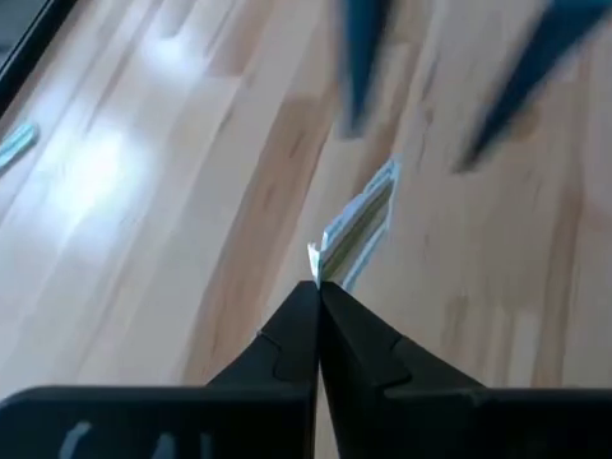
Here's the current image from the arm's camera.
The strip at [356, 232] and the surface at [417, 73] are 18 centimetres apart.
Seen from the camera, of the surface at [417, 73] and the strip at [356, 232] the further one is the surface at [417, 73].
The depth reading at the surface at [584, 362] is 18 centimetres.
